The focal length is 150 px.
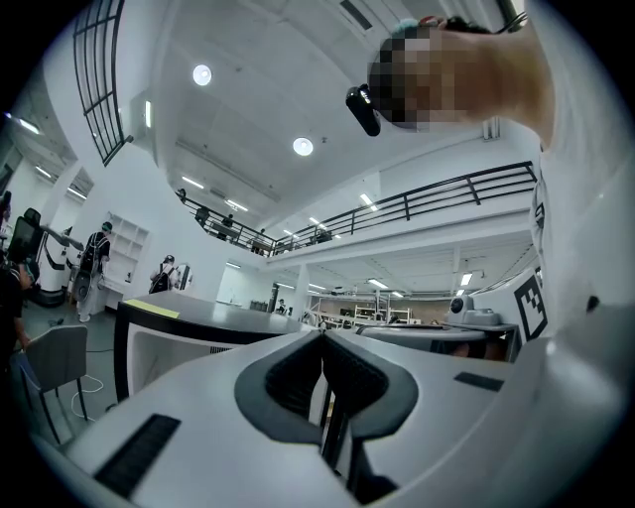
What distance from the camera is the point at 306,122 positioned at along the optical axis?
3.027 meters

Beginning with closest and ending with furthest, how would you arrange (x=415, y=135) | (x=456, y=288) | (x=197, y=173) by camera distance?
(x=415, y=135) → (x=456, y=288) → (x=197, y=173)

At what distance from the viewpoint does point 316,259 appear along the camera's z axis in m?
3.840

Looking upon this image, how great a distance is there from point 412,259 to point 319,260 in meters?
2.162

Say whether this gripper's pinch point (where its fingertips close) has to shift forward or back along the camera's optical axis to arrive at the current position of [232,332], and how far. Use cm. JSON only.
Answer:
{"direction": "forward", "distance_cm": 8.8}

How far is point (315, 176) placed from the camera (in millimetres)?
4561

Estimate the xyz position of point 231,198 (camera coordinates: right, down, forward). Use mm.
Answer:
(-3936, -2528, 5915)

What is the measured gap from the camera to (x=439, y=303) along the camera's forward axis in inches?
194.88

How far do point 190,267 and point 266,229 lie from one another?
12.394 feet

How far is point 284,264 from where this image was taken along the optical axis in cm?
484.8

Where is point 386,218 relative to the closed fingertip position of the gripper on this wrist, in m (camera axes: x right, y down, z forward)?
(1.423, -0.841, 2.910)

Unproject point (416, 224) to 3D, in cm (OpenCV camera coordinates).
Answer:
(159.6, -50.9, 221.3)

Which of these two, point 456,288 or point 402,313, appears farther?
point 402,313

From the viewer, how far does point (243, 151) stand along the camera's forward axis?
4012 millimetres

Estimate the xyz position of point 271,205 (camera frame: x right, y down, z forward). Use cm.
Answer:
(-216.5, -221.8, 635.2)

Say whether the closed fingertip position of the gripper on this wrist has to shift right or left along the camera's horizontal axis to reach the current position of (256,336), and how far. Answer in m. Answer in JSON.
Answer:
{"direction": "left", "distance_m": 0.113}

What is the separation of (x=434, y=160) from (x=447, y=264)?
2395 mm

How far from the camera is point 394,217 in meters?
2.876

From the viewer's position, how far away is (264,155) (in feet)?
13.466

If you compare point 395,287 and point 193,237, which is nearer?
point 193,237

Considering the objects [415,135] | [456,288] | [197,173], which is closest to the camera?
[415,135]

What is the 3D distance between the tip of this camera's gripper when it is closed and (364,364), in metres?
0.050

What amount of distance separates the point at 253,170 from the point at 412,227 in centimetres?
533.0

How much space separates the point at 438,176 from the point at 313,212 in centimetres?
387.6

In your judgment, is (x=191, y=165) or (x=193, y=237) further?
(x=191, y=165)

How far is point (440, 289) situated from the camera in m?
4.485

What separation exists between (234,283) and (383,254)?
505.8cm
